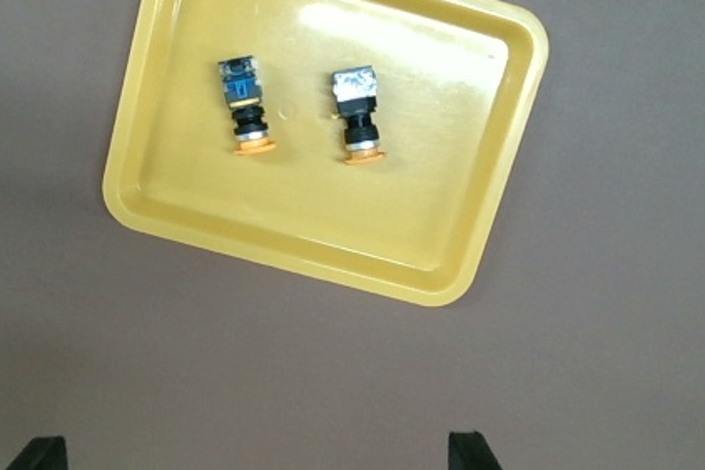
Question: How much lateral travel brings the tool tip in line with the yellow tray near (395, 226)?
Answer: Right: 0.099 m.

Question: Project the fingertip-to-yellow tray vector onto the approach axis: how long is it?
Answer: Roughly 0.422 m.

